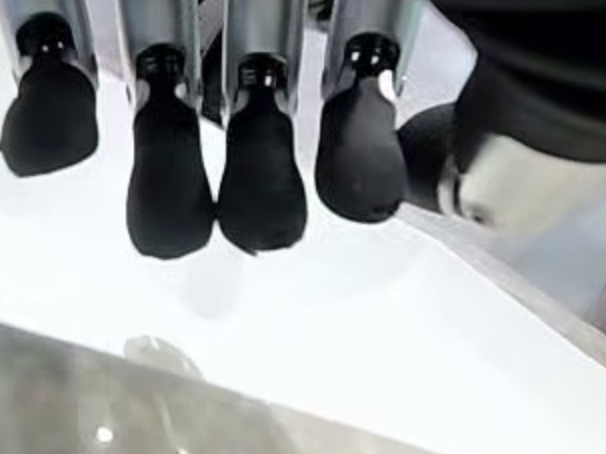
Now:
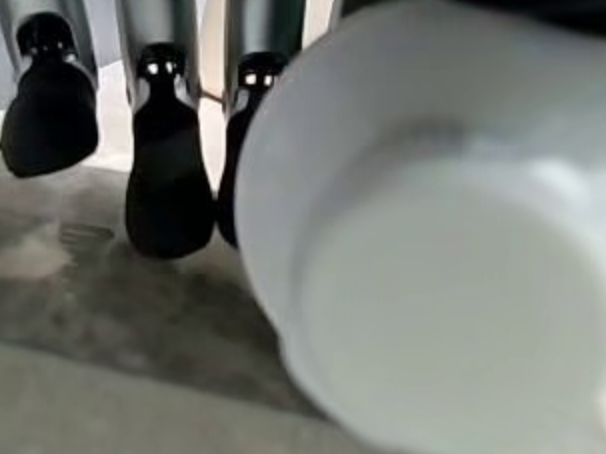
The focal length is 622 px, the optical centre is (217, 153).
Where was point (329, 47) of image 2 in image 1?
moved
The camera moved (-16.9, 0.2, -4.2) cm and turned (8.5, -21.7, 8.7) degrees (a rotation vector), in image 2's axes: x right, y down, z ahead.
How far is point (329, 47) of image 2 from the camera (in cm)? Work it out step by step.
In image 1: it moved, so can't triangulate
Depth by eye ~ 6.9 cm
